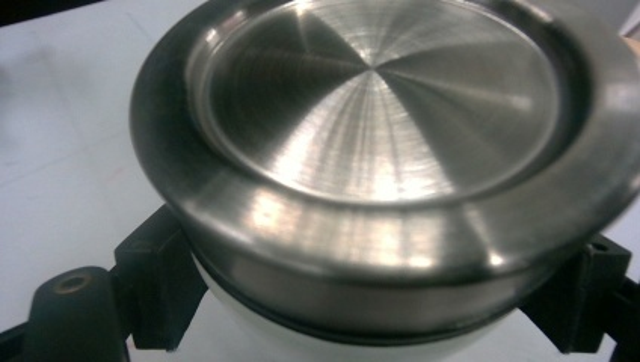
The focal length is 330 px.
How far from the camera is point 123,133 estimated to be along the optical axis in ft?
0.820

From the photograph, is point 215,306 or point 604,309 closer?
point 604,309

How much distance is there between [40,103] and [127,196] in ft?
0.486

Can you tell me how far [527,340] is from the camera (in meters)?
0.152

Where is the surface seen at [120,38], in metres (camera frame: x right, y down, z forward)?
(-0.206, -0.147, 0.336)

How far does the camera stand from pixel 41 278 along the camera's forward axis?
18.0 centimetres

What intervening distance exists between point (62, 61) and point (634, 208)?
0.469 meters

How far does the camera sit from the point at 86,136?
24.9 centimetres

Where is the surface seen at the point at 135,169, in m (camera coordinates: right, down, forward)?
(-0.128, -0.008, 0.227)

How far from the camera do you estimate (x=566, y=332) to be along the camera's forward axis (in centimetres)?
7.1

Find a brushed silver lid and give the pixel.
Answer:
(378, 128)

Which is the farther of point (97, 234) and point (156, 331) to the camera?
point (97, 234)

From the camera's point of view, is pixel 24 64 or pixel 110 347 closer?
pixel 110 347

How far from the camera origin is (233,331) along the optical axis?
160mm

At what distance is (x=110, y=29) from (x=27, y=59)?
0.081 m

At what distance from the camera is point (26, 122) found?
0.260 m

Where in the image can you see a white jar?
(332, 347)

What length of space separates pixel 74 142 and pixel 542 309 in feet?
0.973

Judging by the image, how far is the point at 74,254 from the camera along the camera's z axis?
188 mm
